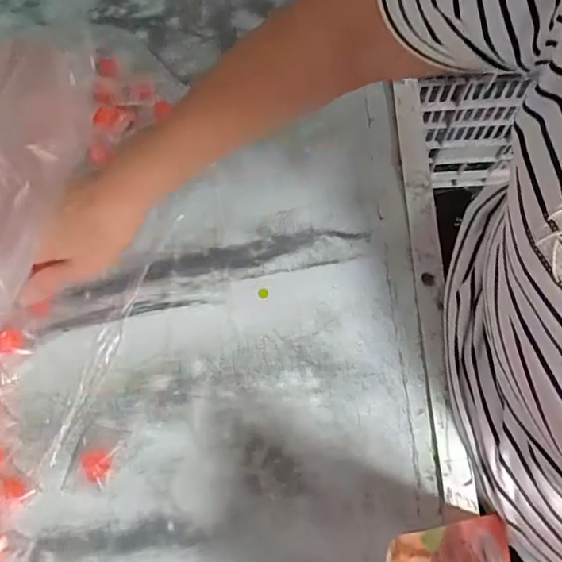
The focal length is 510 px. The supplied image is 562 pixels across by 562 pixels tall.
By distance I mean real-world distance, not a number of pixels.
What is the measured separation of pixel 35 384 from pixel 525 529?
1.257 feet

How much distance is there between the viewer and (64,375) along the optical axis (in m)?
0.418

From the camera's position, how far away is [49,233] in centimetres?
37.1

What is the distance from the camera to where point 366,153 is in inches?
18.54

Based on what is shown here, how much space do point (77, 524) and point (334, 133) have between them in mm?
381

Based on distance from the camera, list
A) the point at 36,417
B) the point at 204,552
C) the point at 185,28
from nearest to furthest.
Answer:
the point at 204,552
the point at 36,417
the point at 185,28

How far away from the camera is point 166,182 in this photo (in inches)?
15.11

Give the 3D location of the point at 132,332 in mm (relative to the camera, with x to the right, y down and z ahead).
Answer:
(-121, 42, 426)

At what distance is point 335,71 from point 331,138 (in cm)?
12.7

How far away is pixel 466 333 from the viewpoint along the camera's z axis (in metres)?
0.379

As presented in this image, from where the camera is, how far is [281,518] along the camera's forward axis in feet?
1.237

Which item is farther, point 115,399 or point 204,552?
point 115,399

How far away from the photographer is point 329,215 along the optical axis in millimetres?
449

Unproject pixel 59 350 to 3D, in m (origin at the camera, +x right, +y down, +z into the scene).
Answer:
(-0.178, 0.055, 0.425)

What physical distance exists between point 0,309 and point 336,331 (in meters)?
0.239

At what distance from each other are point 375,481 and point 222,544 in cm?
11.8

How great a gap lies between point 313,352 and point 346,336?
30 millimetres

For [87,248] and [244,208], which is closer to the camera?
[87,248]

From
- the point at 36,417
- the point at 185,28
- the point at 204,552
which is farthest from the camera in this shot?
the point at 185,28

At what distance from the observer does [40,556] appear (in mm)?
378

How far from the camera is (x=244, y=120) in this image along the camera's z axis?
14.35 inches

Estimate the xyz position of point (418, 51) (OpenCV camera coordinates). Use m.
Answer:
(0.086, -0.143, 0.309)

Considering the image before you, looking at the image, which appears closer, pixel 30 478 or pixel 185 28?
pixel 30 478
